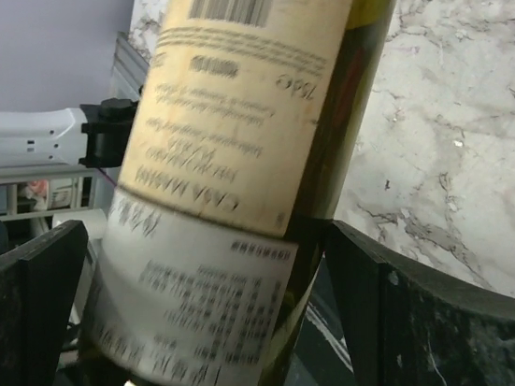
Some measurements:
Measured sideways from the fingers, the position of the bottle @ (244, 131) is 1.1 cm to the right.
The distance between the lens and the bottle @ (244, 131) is 10.2 cm.
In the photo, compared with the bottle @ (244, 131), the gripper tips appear lower.
